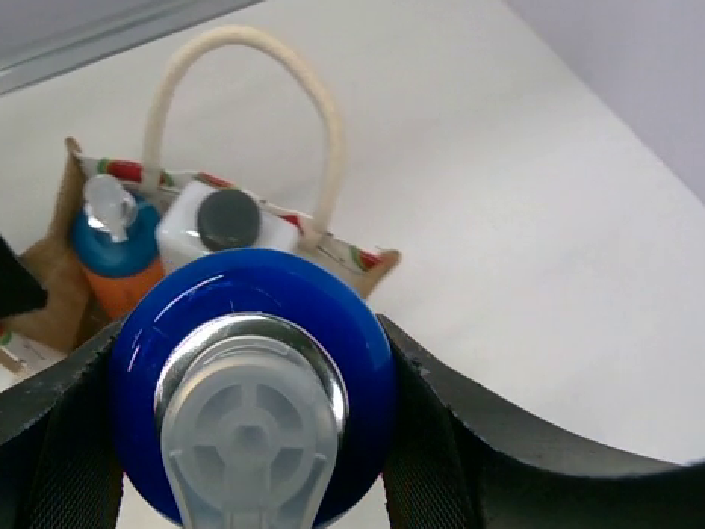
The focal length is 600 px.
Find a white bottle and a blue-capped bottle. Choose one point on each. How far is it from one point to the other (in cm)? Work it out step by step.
White bottle: at (211, 219), depth ~ 32.0 cm
Blue-capped bottle: at (254, 374), depth ~ 8.5 cm
Offset in the image plane ~ 4.3 cm
Depth offset = 32.0 - 8.5 = 23.5 cm
Straight-line distance = sqrt(offset in the image plane**2 + depth offset**2) = sqrt(4.3**2 + 23.5**2) = 23.9 cm
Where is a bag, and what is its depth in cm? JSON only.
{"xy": [73, 315], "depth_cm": 39.1}
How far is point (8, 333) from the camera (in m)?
0.328
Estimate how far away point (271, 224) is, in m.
0.336
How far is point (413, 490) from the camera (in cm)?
9.6
